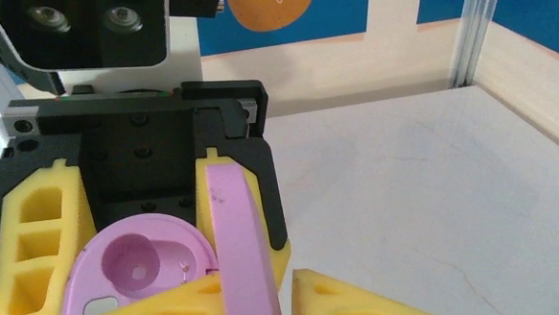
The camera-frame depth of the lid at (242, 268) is 6 cm.
